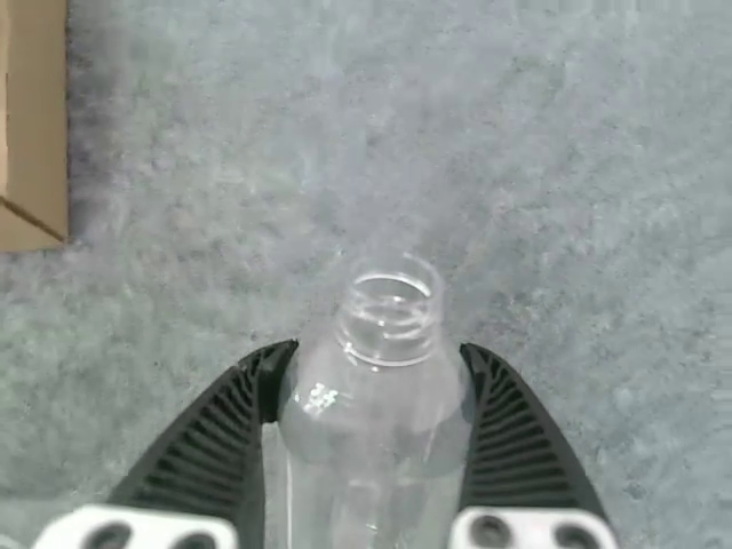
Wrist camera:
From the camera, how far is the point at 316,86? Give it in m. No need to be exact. 0.26
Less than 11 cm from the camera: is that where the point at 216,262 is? no
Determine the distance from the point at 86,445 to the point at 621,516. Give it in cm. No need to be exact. 24
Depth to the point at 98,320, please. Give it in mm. 235
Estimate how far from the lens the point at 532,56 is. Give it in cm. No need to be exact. 27
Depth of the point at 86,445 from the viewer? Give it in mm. 224
